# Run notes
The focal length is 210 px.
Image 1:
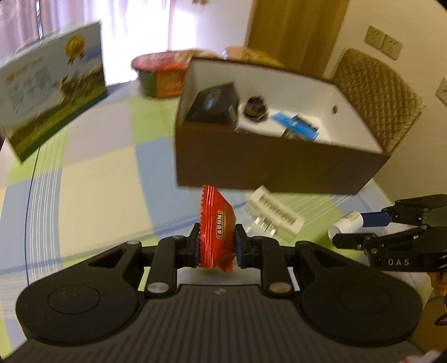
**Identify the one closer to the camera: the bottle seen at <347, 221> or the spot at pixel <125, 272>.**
the spot at pixel <125, 272>

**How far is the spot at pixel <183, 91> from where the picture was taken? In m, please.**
0.281 m

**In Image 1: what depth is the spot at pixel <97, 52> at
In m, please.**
0.333 m

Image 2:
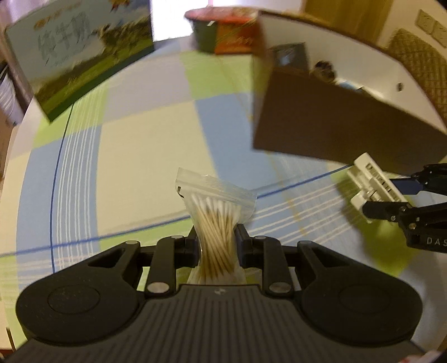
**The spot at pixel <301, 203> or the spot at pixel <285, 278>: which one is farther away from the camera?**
the spot at pixel <301, 203>

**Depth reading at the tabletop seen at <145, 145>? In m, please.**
0.253 m

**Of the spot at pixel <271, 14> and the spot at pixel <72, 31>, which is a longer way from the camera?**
the spot at pixel <271, 14>

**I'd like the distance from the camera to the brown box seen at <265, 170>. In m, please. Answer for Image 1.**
0.284 m

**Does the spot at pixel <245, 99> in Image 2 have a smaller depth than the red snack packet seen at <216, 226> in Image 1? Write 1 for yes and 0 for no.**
0

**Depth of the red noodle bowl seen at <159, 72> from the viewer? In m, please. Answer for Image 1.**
0.380 m

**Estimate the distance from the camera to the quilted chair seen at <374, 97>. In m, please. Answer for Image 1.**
0.620 m

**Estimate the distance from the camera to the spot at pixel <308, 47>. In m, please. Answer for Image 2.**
0.328 m

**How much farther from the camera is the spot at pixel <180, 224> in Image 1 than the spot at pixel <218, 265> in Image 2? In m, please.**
0.152 m

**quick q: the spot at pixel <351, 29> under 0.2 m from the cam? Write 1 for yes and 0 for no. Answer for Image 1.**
0

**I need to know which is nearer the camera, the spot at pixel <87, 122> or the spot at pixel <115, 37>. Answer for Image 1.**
the spot at pixel <87, 122>

